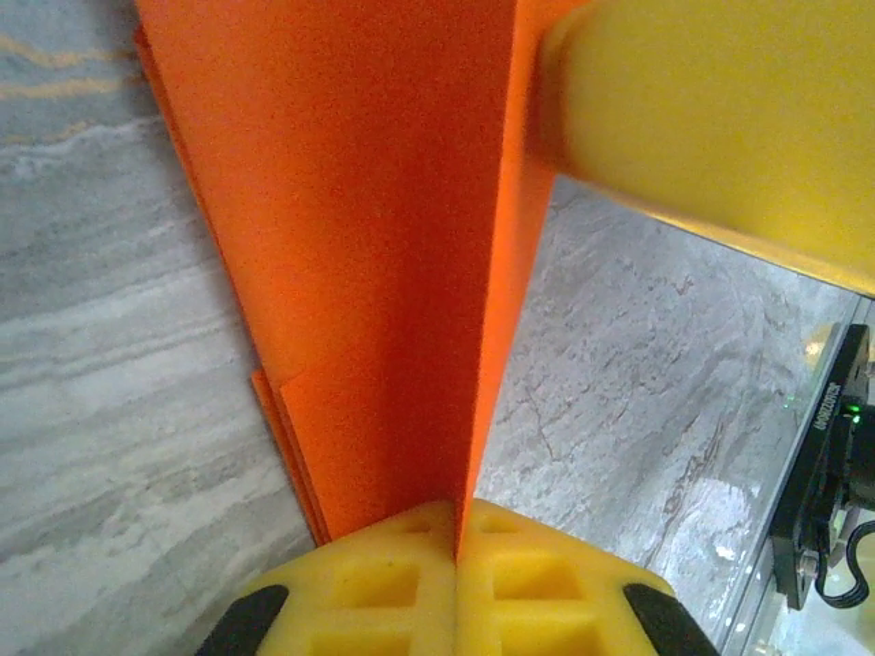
| the grey marble at 643,431 depth | 15.3cm. |
| side shift to align with the grey marble at 643,431 | Right: 5.5cm. |
